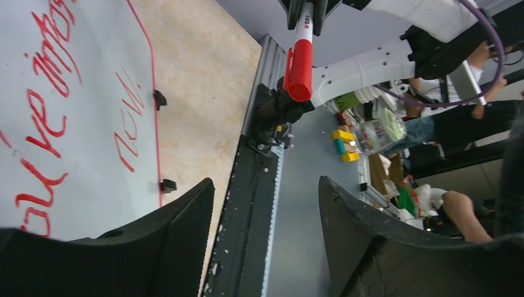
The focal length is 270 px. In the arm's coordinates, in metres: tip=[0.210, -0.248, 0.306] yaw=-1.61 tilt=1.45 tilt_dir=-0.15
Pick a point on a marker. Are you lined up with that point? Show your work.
Marker: pixel (299, 66)
Spot straight below the gripper: (109, 250)
Gap right in the picture ≈ -0.014 m (as if seen from straight overhead; perspective puts the point's pixel right of the landing spot)
Gap up in the picture ≈ 0.050 m
Picture right, in the arm's axes = (cos(yaw), sin(yaw)) = (cos(-1.61), sin(-1.61)) = (-0.039, -0.999)
Picture up, in the arm's axes = (-sin(yaw), cos(yaw)) = (0.999, -0.039)
Move = gap right × picture right + gap up × picture up = -0.014 × (-0.039, -0.999) + 0.050 × (0.999, -0.039) = (0.050, 0.012) m
Target = tip + move = (0.210, -0.248) + (0.050, 0.012) = (0.260, -0.236) m
Length of the move = √(0.050² + 0.012²) = 0.051 m
Lined up (within 0.02 m)? 0.051 ≥ 0.02, so no
